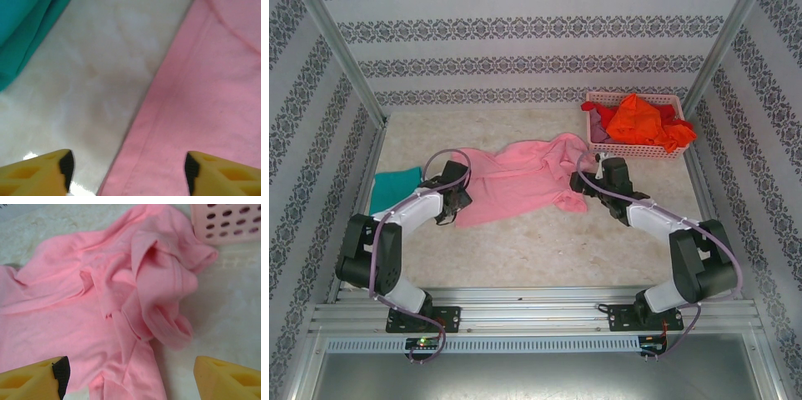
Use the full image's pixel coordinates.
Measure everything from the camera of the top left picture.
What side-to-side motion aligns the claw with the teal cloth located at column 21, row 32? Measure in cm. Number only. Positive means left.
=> 7.4
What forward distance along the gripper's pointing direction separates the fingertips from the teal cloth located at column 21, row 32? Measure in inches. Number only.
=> 1.8
